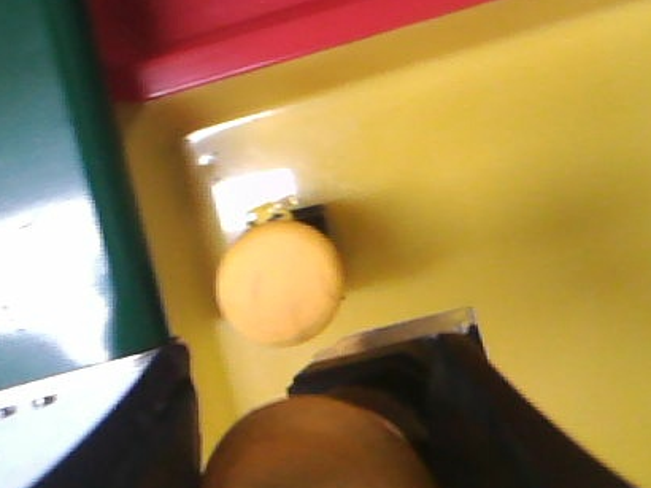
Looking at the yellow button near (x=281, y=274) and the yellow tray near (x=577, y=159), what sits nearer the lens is the yellow button.
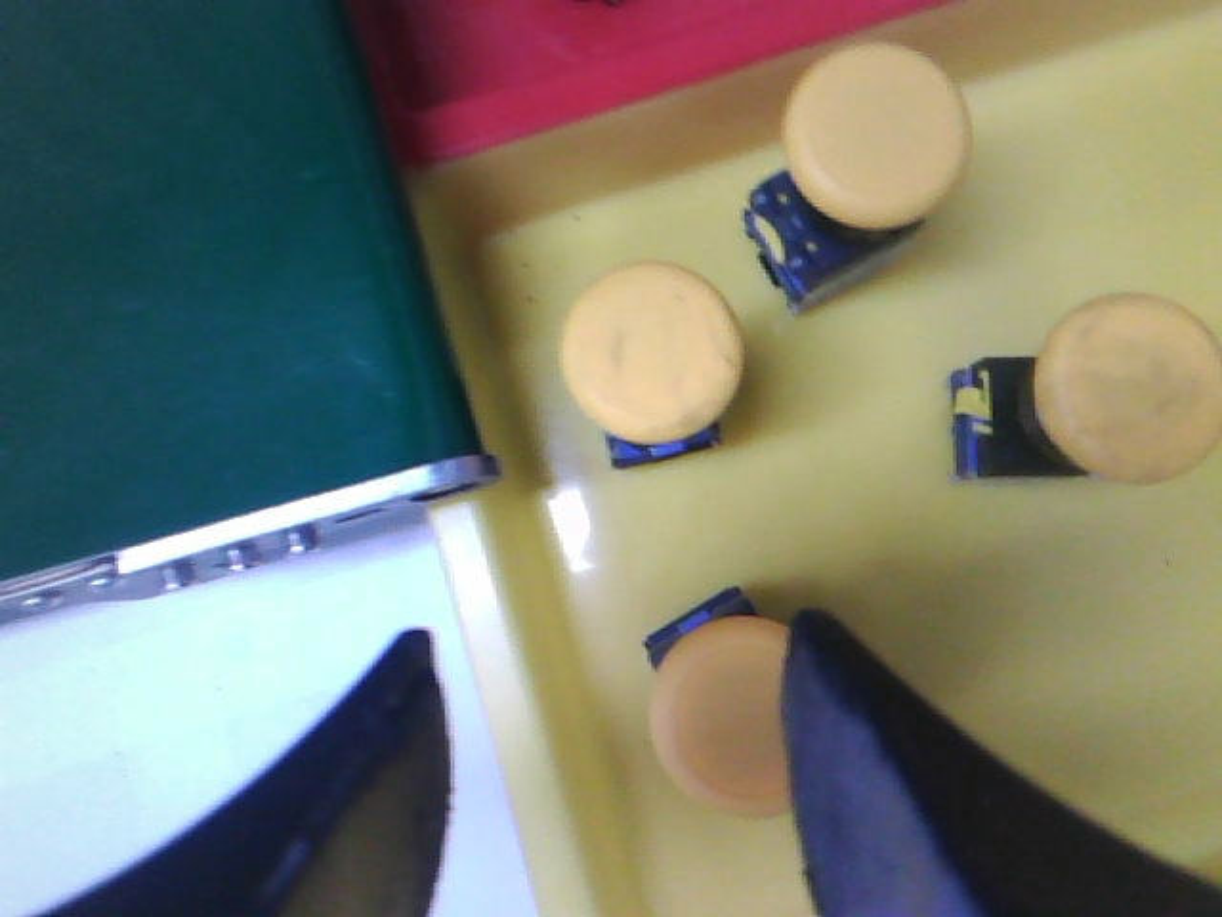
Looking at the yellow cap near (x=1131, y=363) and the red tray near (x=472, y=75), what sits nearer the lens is the yellow cap.
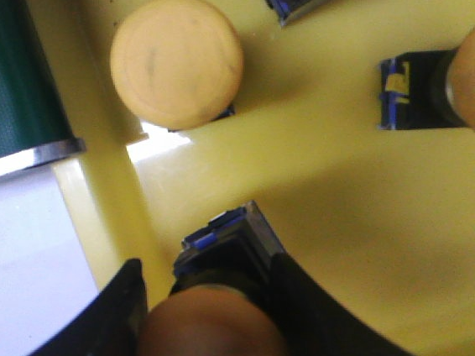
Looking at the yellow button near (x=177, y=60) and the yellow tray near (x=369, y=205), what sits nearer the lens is the yellow button.
